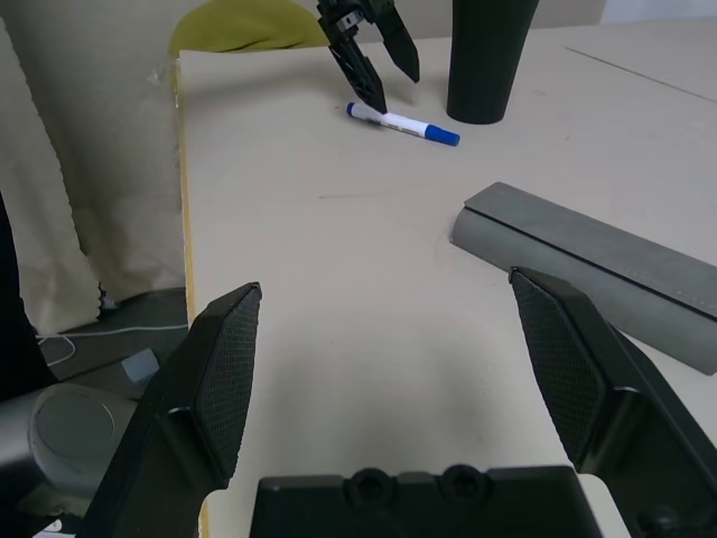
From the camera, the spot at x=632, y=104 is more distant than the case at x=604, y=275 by 26.5cm.
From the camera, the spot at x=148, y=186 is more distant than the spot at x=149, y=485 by 102.5cm.
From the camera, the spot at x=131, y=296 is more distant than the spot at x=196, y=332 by 113.7cm.
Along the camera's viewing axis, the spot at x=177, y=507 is 8.0cm out.
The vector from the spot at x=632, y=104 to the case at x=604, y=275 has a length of 37.4cm.
